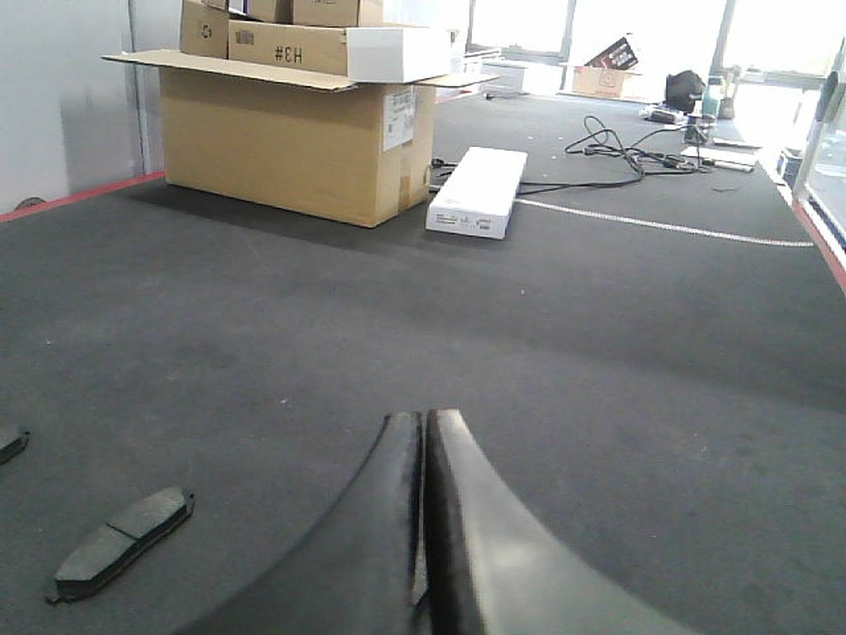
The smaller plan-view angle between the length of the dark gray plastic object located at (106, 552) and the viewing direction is 25°.
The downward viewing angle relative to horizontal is 26°.
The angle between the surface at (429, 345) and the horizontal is 0°.
